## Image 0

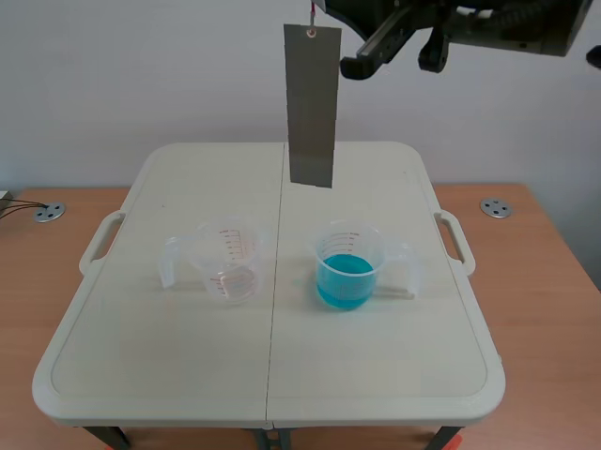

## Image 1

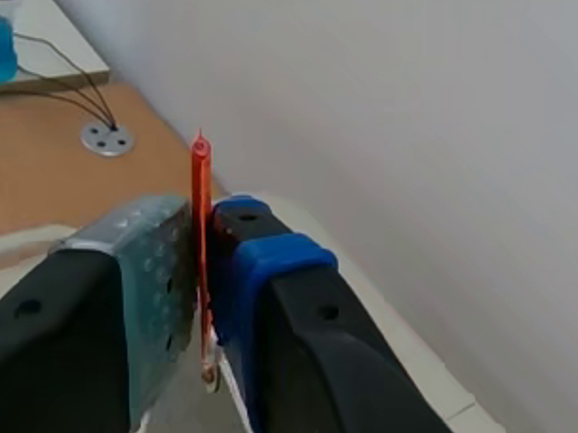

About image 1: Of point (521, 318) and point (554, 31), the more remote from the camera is point (521, 318).
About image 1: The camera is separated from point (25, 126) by 101.4 centimetres.
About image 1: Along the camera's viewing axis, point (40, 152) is 98.5 centimetres out.
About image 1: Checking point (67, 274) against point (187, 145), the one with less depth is point (67, 274).
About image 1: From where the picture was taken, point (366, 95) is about 80.6 centimetres away.
